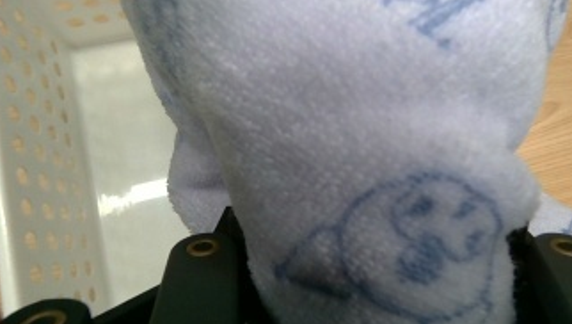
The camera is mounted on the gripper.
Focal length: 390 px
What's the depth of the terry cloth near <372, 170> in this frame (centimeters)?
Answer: Approximately 6.0 cm.
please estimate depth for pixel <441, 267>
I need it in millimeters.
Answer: Approximately 60 mm.
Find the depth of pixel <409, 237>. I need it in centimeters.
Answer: Somewhere near 6.0 cm.
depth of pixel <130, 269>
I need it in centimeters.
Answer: 24.2 cm.
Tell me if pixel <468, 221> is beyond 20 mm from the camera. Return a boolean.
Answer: True
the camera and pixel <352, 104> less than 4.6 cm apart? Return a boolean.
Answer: False
